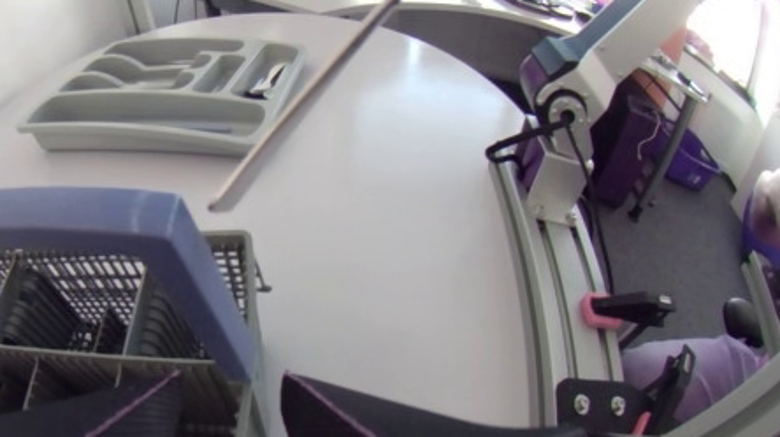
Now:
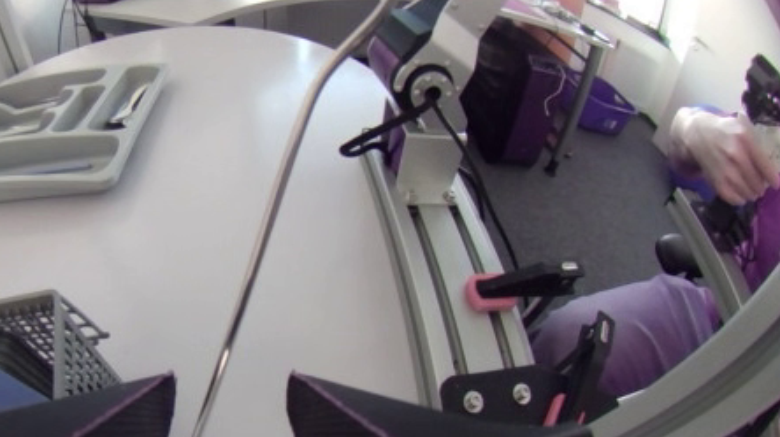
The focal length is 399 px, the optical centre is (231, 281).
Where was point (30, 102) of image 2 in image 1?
[161, 62]
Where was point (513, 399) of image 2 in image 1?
[611, 408]
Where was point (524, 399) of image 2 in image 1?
[619, 410]
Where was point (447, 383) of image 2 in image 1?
[562, 384]
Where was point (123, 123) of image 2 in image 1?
[264, 95]
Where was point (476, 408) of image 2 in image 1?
[584, 410]
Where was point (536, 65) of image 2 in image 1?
[634, 107]
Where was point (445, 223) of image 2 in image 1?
[566, 242]
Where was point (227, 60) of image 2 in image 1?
[360, 53]
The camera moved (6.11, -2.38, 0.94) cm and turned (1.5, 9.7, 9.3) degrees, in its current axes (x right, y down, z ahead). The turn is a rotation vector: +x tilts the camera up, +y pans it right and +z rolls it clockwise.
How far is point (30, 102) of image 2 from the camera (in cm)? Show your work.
Match in image 1: (161, 62)
Lens distortion: too large to triangulate
Depth by eye: about 58.5 cm
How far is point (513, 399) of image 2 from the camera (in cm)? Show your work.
Match in image 1: (611, 408)
Lens distortion: too large to triangulate
Depth by eye: about 20.0 cm
